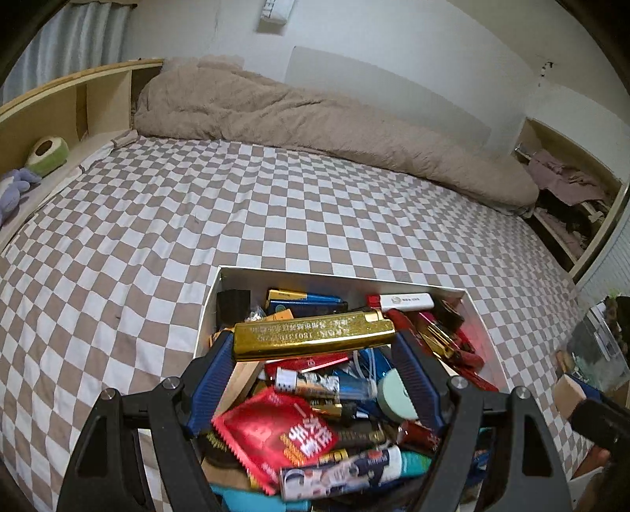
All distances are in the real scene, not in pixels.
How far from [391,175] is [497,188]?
552mm

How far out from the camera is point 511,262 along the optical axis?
60.2 centimetres

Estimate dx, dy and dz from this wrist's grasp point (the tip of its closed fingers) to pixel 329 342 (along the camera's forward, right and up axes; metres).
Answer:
(-0.024, 0.008, 0.002)

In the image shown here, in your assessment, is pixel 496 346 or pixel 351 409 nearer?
pixel 351 409

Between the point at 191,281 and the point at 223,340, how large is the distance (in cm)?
26.1

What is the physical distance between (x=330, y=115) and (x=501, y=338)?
0.87 m

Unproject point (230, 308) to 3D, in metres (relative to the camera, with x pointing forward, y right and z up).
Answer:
(0.213, -0.075, -0.036)

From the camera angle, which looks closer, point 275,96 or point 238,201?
point 238,201

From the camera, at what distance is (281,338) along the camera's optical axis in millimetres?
108

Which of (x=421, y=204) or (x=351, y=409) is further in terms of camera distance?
(x=421, y=204)

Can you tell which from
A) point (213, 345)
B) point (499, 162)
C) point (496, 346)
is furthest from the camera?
point (499, 162)

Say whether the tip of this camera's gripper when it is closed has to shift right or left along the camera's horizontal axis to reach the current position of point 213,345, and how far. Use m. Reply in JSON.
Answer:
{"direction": "left", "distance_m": 0.044}

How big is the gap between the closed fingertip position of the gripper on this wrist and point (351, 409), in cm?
7.9

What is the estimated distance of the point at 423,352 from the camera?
8.6 centimetres

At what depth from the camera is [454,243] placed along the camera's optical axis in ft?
1.89

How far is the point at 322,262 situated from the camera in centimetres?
41.2

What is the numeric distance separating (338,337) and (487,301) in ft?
1.69

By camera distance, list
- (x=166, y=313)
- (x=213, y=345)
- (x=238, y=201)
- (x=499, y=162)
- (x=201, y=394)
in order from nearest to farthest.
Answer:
(x=201, y=394) → (x=213, y=345) → (x=166, y=313) → (x=238, y=201) → (x=499, y=162)

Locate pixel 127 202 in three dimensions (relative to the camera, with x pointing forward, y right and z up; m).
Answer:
(0.387, -0.391, 0.143)

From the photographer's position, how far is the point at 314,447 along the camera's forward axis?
0.13m

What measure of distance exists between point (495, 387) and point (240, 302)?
290 mm

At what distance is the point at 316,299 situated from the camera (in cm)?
24.4

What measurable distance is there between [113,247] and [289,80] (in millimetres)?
971

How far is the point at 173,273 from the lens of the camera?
12.69 inches

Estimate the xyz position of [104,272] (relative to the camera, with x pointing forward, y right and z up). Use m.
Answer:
(0.273, -0.324, -0.004)

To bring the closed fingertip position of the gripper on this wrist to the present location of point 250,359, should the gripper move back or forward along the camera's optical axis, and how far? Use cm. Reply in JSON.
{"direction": "back", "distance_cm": 2.4}

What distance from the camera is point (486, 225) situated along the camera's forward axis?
0.74 meters
